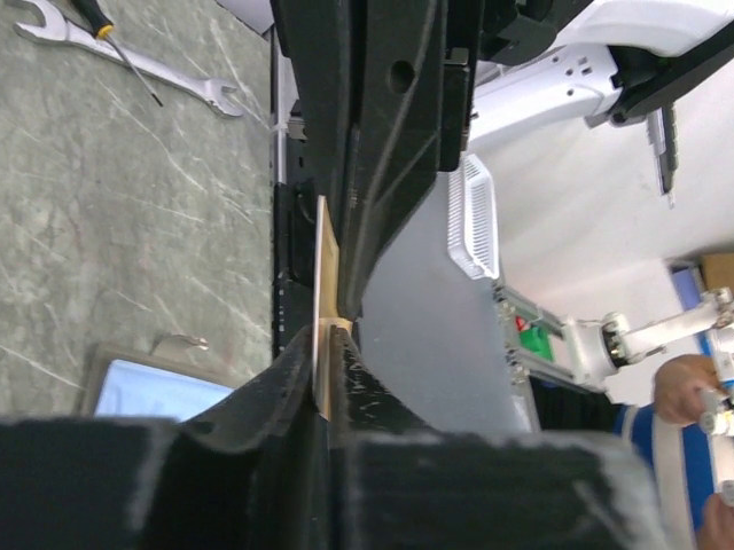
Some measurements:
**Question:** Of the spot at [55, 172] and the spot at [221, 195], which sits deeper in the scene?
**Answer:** spot at [221, 195]

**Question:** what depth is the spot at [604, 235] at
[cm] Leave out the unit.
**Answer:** 183.5

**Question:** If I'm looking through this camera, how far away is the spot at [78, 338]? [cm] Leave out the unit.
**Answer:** 33.0

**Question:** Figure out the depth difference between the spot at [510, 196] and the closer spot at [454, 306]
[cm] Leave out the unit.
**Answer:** 71.6

